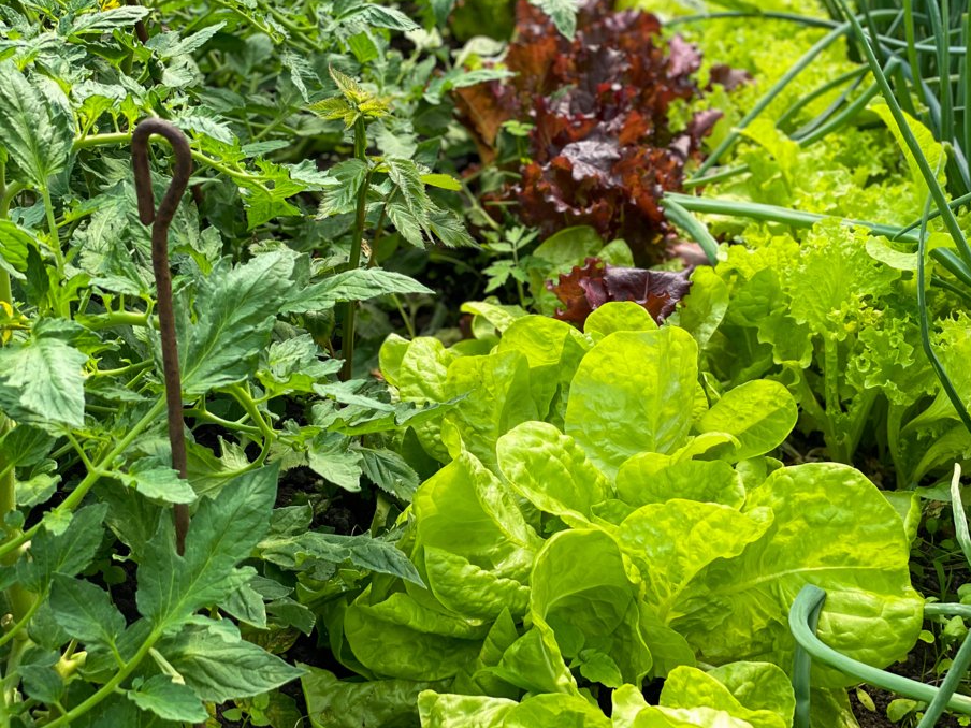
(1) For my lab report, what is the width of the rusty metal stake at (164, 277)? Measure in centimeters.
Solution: 0.8 centimeters
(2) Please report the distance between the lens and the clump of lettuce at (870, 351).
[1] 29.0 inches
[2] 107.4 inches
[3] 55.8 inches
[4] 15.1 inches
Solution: [3] 55.8 inches
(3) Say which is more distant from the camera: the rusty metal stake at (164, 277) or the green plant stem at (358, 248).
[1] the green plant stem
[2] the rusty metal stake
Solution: [1] the green plant stem
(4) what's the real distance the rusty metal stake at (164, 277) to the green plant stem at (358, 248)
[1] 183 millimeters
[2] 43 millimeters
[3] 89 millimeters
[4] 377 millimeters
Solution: [4] 377 millimeters
